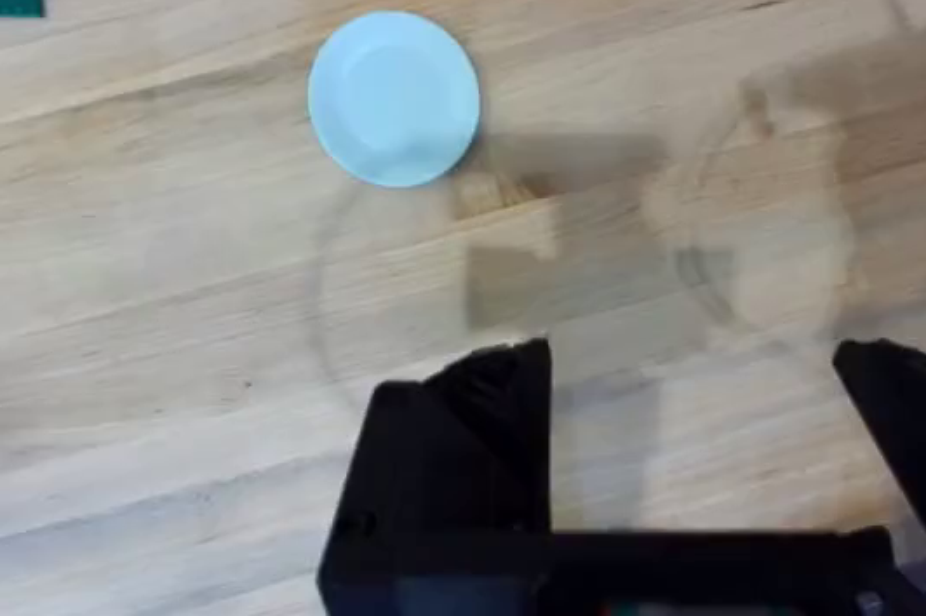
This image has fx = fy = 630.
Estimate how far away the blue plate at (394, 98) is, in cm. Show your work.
Physical size ≈ 11.6 cm
Edges: (307, 99), (479, 99)
Apparent size = 479 − 307 = 172 px
Distance = focal length × physical size ÷ apparent size = 630 × 11.6 ÷ 172 = 42.5 cm
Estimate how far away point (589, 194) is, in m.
0.455
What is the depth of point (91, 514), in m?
0.466
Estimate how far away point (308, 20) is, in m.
0.426
